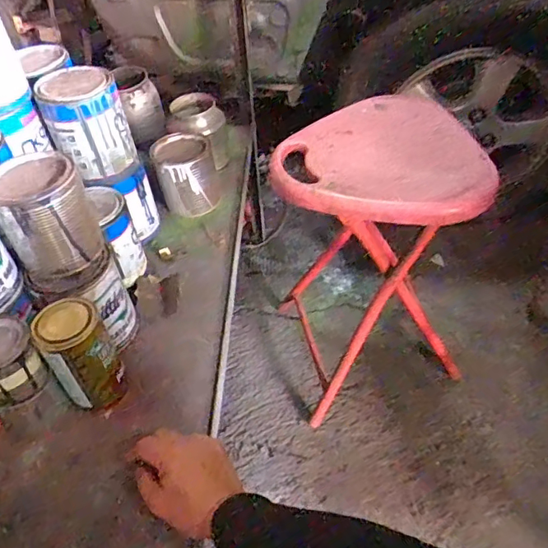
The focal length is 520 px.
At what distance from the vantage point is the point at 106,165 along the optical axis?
723 mm

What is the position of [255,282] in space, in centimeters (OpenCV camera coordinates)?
(-4.2, 2.0, 117.8)

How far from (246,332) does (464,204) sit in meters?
0.582

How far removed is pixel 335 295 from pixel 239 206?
1.160 feet

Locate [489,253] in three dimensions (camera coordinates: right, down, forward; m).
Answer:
(0.391, -0.038, 0.942)

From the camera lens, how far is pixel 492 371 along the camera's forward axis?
1029 millimetres

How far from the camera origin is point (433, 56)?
1.026m

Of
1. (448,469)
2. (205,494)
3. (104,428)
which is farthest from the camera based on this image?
(448,469)

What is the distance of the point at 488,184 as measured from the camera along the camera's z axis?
2.129 feet

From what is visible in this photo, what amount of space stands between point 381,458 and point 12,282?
0.643m

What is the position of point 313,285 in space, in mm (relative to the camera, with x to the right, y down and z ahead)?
(86, 26, 1147)

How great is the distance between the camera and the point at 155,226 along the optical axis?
2.745 ft

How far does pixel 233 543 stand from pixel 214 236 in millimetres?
483

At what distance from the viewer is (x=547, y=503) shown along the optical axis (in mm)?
815

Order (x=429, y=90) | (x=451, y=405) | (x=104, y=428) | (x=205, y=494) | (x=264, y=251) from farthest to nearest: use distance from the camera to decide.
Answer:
(x=264, y=251), (x=429, y=90), (x=451, y=405), (x=104, y=428), (x=205, y=494)

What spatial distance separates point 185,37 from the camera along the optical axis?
1091 millimetres

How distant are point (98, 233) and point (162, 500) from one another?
12.31 inches

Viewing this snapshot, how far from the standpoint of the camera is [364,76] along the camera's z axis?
1.168 metres

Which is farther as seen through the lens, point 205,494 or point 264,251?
point 264,251

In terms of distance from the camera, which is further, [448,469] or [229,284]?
[448,469]

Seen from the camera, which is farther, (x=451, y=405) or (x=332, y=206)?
(x=451, y=405)

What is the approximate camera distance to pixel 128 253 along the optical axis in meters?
0.732

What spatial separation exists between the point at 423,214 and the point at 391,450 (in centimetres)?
46.2
